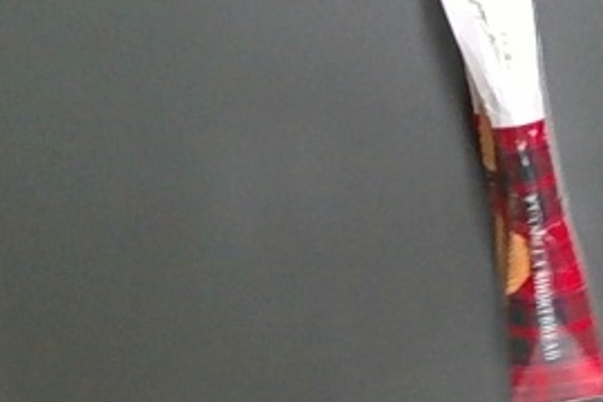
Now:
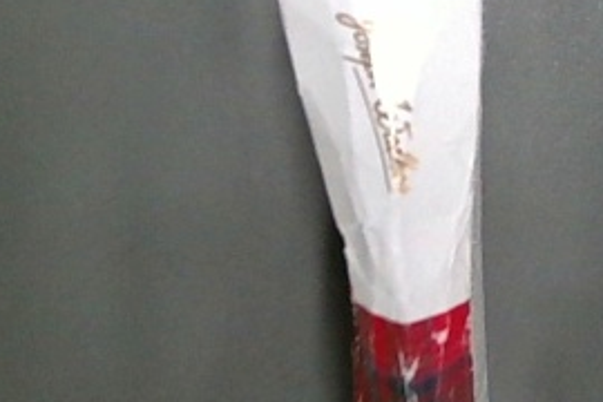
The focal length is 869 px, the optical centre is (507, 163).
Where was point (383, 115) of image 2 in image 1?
[494, 39]
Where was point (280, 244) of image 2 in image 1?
[439, 140]
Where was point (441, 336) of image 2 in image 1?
[533, 132]
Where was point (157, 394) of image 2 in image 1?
[382, 236]
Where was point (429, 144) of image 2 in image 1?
[516, 48]
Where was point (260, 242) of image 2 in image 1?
[428, 140]
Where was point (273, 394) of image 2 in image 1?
[447, 227]
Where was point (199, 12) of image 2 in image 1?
[377, 16]
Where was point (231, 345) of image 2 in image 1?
[420, 202]
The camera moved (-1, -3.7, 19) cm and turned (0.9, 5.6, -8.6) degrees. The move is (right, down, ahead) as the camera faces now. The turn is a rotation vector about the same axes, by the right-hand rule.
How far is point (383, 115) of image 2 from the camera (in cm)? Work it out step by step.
In image 1: (494, 39)
Lens distortion: small
Without the rotation = (494, 39) rotated by (-0.9, -5.6, 8.6) degrees = (427, 45)
Shift in y = 45 - 115 = -70 px
Pixels from centre = 45 - 163 = -118 px
Depth = (focal length * move down - pixels from centre * move ahead) / shift = (869 * (-3.7) - (-118) * 19) / (-70) = (-3215.3 - (-2242)) / (-70) = -973.3 / (-70) = 13.9 cm
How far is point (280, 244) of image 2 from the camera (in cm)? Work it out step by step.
In image 1: (439, 140)
Lens distortion: small
Without the rotation = (439, 140) rotated by (-0.9, -5.6, 8.6) degrees = (356, 137)
Shift in y = 137 - 244 = -107 px
Pixels from centre = 137 - 163 = -26 px
Depth = (focal length * move down - pixels from centre * move ahead) / shift = (869 * (-3.7) - (-26) * 19) / (-107) = (-3215.3 - (-494)) / (-107) = -2721.3 / (-107) = 25.4 cm
